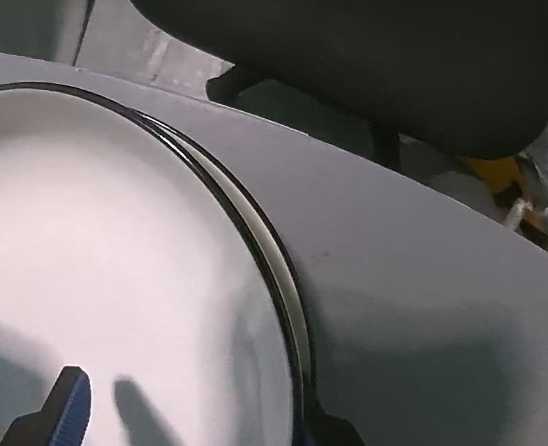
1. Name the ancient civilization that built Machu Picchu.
the Inca
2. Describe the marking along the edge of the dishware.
a thin black rim
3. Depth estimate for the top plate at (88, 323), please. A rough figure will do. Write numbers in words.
Four inches.
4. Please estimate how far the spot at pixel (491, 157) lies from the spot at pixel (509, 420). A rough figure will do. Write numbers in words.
Eleven inches.
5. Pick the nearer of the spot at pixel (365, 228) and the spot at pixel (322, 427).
The spot at pixel (322, 427).
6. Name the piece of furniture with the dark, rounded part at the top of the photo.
a chair
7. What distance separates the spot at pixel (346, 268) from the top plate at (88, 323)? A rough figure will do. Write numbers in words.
Three inches.
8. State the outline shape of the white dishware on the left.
round
